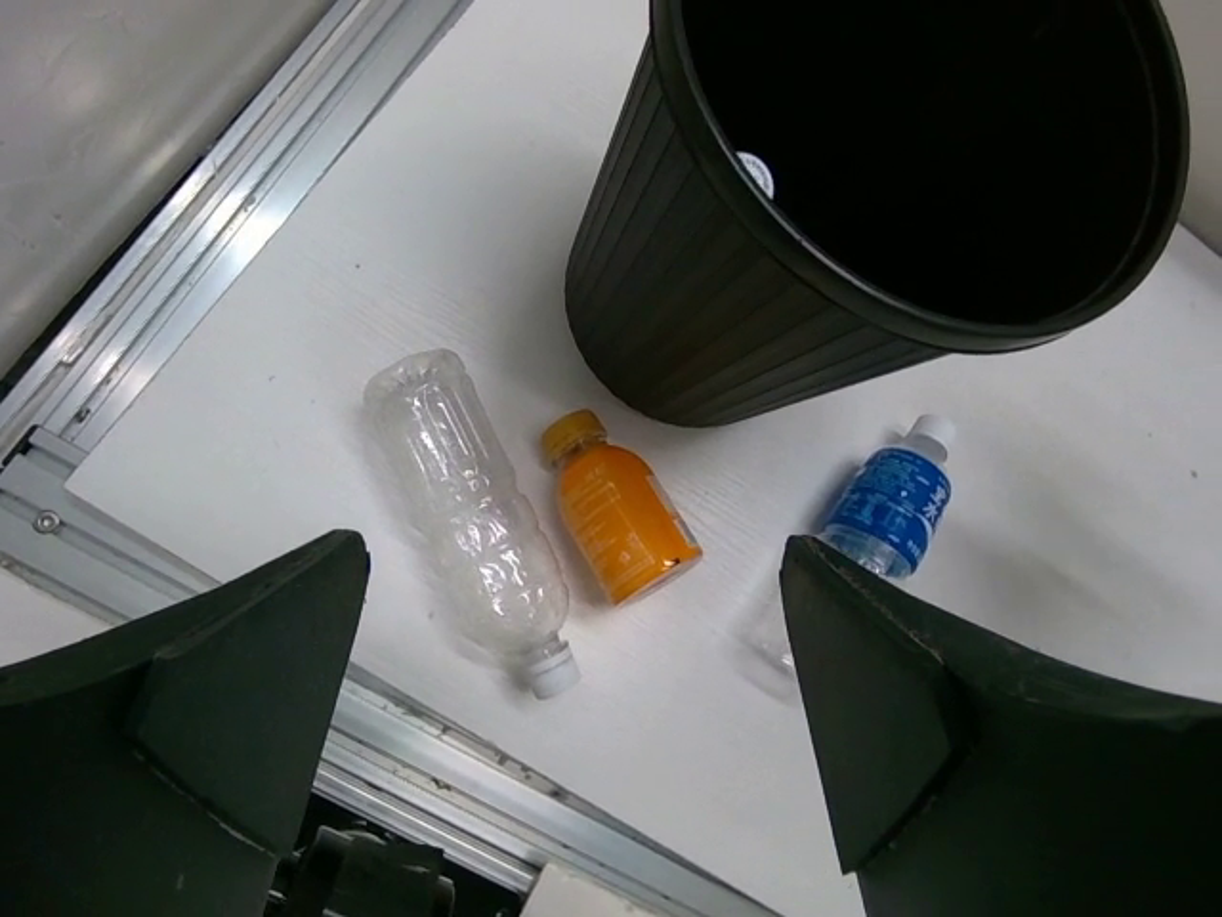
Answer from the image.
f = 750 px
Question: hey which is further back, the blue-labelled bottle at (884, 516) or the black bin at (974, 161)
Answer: the blue-labelled bottle

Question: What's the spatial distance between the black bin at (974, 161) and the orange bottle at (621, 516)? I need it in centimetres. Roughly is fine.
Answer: approx. 27 centimetres

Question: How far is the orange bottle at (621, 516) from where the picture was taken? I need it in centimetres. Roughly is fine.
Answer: approx. 43 centimetres

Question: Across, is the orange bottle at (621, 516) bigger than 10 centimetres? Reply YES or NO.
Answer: NO

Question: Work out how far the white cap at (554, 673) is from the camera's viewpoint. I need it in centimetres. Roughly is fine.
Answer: approx. 43 centimetres

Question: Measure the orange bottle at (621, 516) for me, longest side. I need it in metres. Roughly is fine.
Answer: approx. 0.12 metres

